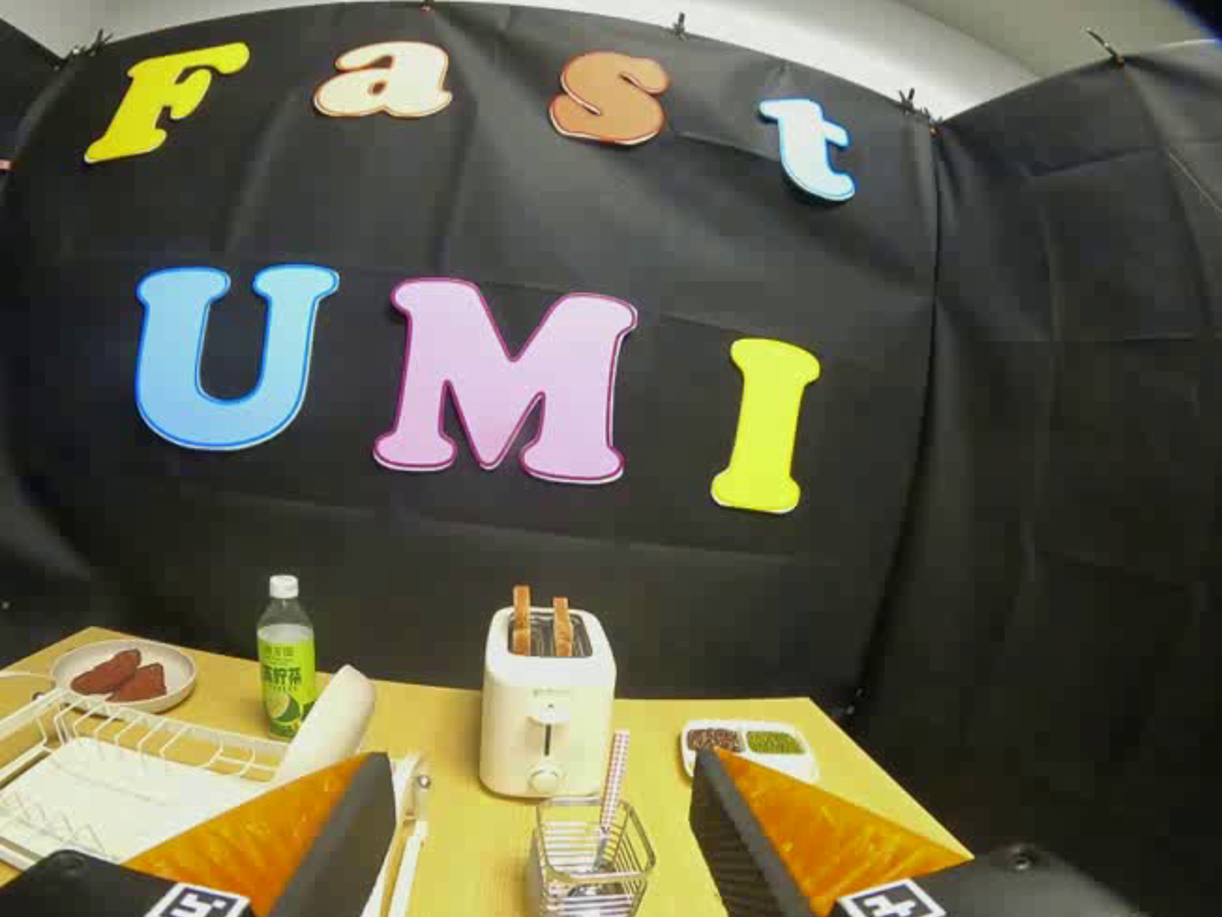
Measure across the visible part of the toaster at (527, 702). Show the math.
Real size ≈ 11.4 cm
Edges: (481, 700), (611, 706)
Apparent size = √((611 − 481)² + (706 − 700)²) = 130 px
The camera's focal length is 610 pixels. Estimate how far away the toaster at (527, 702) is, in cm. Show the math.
Distance = focal length × real size / apparent size = 610 × 11.4 / 130 = 53.5 cm
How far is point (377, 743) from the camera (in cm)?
60.6
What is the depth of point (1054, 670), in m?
0.672
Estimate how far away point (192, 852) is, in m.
0.081
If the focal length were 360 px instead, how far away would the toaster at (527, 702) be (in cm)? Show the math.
Distance = focal length × real size / apparent size = 360 × 11.4 / 130 = 31.6 cm
